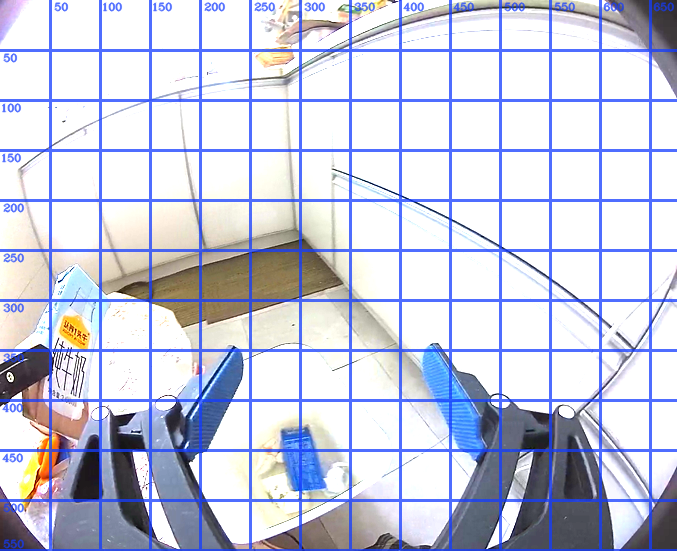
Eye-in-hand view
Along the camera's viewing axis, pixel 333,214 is 72.2 cm out.
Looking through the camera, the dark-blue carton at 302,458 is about 38.4 cm away.
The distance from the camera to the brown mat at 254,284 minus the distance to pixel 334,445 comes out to 51.1 cm.
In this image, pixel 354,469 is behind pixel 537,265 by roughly 12.2 cm.
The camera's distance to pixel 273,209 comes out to 102.4 cm.
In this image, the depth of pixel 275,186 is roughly 97.2 cm.
